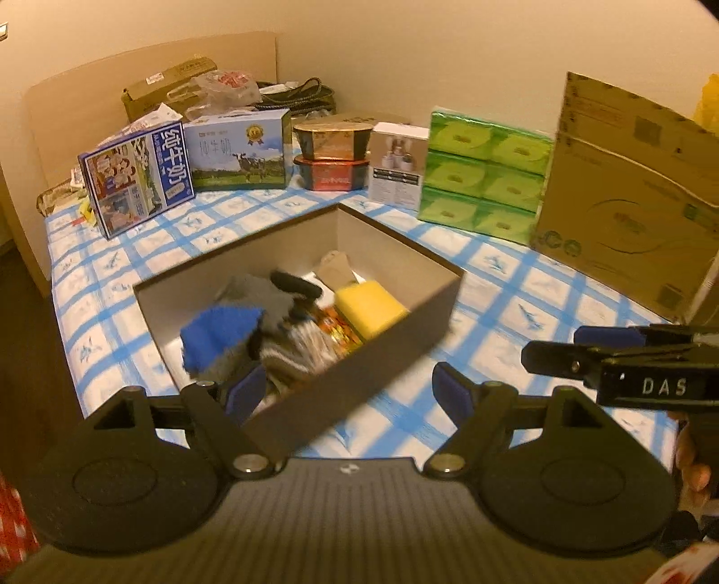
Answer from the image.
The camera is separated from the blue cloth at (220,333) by 34 cm.
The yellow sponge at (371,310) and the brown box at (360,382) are 13 cm apart.
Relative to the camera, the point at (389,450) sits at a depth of 33 cm.
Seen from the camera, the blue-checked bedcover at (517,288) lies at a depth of 55 cm.
